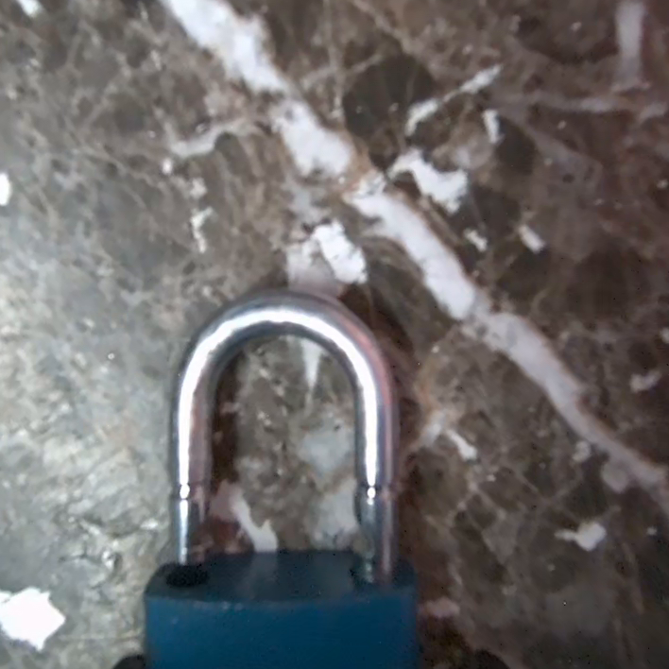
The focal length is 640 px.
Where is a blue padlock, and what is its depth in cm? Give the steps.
Position in the image: (282, 638)
Endpoints: (151, 581), (410, 569)
Span in pixels = √((410 - 151)² + (581 - 569)²) = 259 px
Actual span ≈ 3.6 cm
Distance from the camera = focal length · actual span / span in pixels = 640 · 3.6 / 259 = 8.9 cm
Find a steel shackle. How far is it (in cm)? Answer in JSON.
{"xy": [282, 311], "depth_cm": 8.7}
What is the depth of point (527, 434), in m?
0.094
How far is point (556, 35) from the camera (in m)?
0.089
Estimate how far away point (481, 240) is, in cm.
9.2
